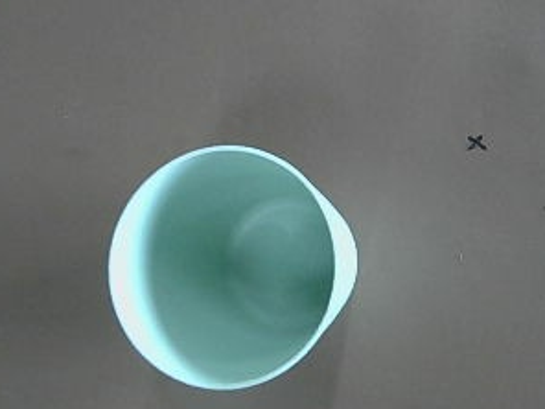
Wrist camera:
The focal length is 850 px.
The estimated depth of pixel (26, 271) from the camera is 38.3 centimetres.
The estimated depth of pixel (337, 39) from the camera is 34.8 centimetres.
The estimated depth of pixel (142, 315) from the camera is 28.6 centimetres.
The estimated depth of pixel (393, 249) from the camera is 33.8 centimetres.
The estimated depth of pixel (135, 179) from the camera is 37.1 centimetres.
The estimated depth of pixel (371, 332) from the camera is 33.9 centimetres.
